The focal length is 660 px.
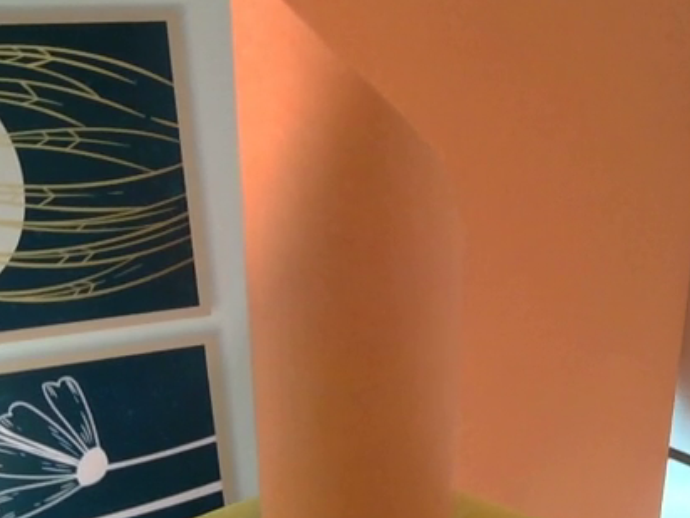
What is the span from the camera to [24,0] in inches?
26.15

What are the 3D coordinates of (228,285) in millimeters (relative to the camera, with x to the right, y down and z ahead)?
(-128, 30, 729)

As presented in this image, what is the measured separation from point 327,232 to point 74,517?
2.475 ft

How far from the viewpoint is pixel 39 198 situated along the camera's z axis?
677 mm

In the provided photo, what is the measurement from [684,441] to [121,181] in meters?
0.61

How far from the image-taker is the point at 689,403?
0.688 ft

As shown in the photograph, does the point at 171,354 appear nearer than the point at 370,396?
No

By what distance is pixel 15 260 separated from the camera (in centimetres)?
67.2

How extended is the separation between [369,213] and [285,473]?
2.5 cm

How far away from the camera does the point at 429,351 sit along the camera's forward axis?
5.7cm

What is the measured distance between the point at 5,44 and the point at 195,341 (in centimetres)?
35.7

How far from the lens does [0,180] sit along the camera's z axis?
2.186 ft

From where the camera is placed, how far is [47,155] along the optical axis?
678mm

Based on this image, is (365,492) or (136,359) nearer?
(365,492)

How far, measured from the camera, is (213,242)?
2.377ft

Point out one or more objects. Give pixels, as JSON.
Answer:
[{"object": "paper", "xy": [474, 208]}]

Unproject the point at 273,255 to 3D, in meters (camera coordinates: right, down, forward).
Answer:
(-0.006, 0.000, 0.054)
